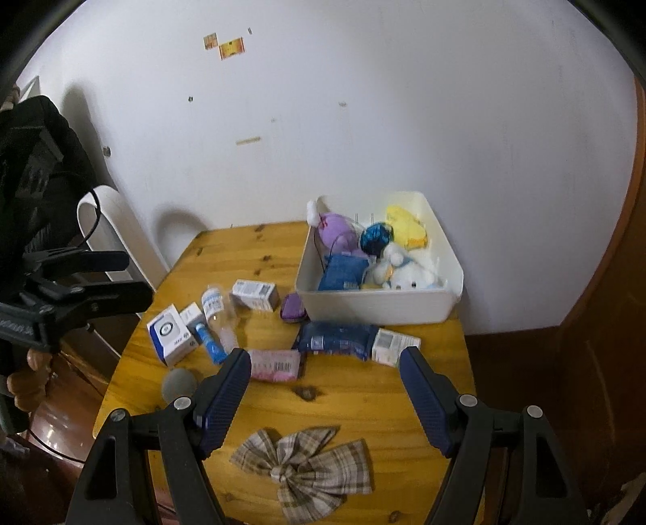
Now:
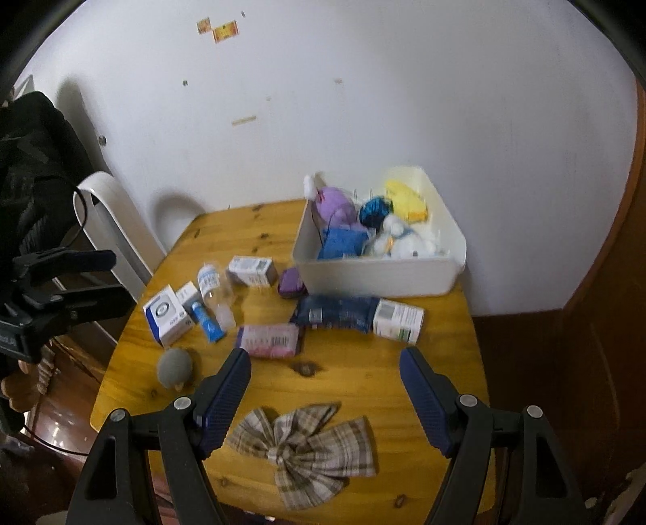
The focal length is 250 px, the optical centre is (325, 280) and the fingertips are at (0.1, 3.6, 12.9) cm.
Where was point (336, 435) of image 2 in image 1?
[335, 456]
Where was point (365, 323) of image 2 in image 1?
[364, 351]
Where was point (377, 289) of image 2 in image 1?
[376, 318]
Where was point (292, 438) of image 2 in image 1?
[294, 458]
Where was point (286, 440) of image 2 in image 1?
[288, 460]
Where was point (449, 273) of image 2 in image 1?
[446, 303]
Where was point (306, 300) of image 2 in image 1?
[307, 326]
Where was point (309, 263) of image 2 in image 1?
[311, 294]
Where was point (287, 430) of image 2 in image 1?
[289, 451]
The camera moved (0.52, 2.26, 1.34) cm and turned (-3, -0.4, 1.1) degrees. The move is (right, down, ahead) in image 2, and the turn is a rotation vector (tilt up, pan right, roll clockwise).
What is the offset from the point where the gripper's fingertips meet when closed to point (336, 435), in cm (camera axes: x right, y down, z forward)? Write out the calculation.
Same point in image 1: (335, 456)
Lens distortion: too large to triangulate
Depth ≈ 23.7 cm
Right of the camera ≈ 1.1 cm
Down from the camera ≈ 17.0 cm
From the fingertips = (right, down, depth) - fingertips = (1.1, 17.0, 23.7) - (0.1, 3.6, 12.9) = (1.0, 13.4, 10.8) cm
Would closing now pinch that exact spot? no
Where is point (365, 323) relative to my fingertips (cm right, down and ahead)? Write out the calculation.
Same point in image 1: (364, 351)
Lens distortion: too large to triangulate
Depth ≈ 32.1 cm
Right of the camera = (x - centre x) × depth / focal length = (365 - 325) × 32.1 / 250 = 5.1 cm
Down from the camera = (y - centre y) × depth / focal length = (323 - 280) × 32.1 / 250 = 5.5 cm
From the fingertips = (right, down, depth) - fingertips = (5.1, 5.5, 32.1) - (0.1, 3.6, 12.9) = (5.0, 1.9, 19.2) cm
Would closing now pinch that exact spot? no
